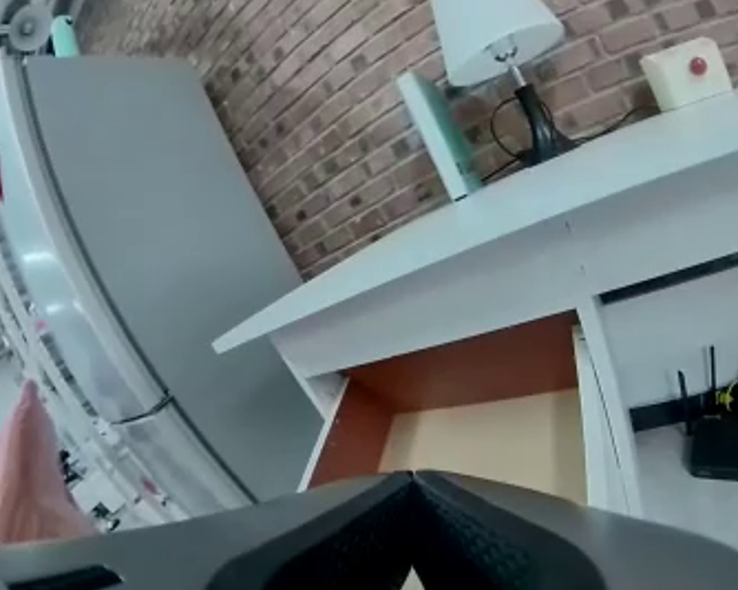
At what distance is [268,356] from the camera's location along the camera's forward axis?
759 mm

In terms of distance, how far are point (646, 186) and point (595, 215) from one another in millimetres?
33

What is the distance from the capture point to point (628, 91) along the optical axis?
0.449 meters

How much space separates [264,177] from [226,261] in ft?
1.010

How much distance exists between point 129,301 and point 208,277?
18.0 centimetres

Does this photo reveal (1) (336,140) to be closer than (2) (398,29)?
No

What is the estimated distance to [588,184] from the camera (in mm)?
117

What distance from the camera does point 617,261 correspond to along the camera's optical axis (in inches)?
6.62

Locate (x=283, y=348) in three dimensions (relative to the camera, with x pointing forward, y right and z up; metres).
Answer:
(0.355, -0.091, -0.056)

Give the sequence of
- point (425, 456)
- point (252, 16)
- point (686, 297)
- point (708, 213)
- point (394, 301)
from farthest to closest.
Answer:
point (252, 16)
point (686, 297)
point (425, 456)
point (394, 301)
point (708, 213)

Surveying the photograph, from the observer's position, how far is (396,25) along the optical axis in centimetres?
60.1

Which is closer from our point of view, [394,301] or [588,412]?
[588,412]

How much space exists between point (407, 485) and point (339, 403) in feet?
0.912

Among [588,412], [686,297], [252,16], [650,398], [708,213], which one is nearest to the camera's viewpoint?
[708,213]

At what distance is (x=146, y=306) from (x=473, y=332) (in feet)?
1.966

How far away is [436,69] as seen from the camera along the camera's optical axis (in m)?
0.607

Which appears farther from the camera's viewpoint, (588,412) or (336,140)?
(336,140)

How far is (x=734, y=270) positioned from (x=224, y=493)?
1.016m

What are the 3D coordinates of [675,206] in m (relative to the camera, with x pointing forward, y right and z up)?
(0.137, 0.169, 0.052)

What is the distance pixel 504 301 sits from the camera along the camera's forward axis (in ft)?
0.703

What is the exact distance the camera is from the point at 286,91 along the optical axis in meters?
0.783

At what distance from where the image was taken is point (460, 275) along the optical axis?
220 mm

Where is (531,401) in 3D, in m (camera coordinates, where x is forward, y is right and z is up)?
(0.302, 0.162, -0.109)
